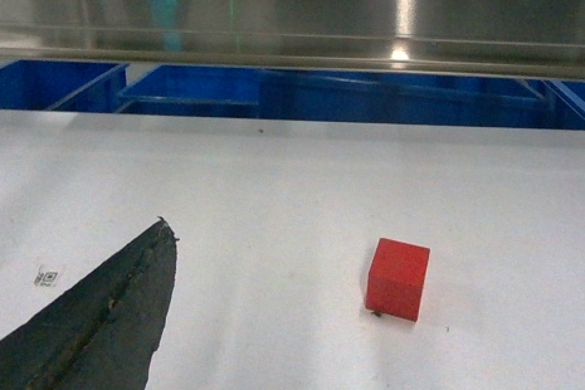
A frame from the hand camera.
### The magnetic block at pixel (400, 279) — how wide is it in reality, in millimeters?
34mm

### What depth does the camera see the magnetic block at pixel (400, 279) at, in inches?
12.6in

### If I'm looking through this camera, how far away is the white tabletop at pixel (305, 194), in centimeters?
44.7cm

